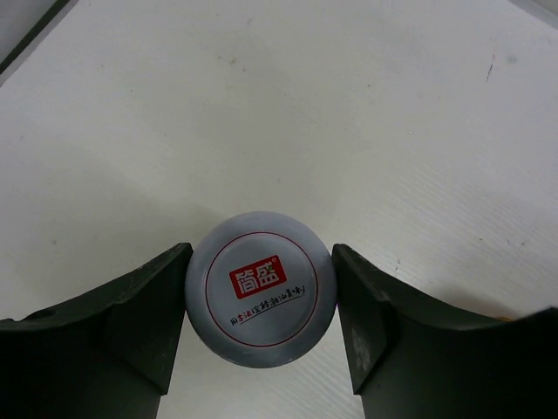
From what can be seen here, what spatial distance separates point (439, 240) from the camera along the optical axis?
0.239 m

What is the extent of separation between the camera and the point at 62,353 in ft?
0.196

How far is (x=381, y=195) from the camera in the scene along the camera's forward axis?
242 mm

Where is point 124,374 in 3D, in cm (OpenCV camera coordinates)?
(-3.7, 4.0, 8.4)

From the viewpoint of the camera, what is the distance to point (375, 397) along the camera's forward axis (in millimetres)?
88

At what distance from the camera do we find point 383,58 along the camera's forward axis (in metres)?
0.260

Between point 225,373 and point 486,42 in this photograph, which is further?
point 486,42

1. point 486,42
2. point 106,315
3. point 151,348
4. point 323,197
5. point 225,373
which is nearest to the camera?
point 106,315

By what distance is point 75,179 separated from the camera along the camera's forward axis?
9.06 inches

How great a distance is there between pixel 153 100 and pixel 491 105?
254 millimetres

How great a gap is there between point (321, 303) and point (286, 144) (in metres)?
0.140

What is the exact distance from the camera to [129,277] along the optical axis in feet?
0.340

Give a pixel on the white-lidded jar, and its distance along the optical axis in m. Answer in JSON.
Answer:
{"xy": [261, 290], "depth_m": 0.132}

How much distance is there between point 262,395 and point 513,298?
186 mm

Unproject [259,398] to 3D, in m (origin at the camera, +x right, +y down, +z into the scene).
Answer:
(-0.008, 0.117, 0.215)

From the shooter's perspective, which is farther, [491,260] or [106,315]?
[491,260]

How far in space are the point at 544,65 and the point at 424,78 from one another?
0.101 metres

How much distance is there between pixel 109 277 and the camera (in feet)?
0.726
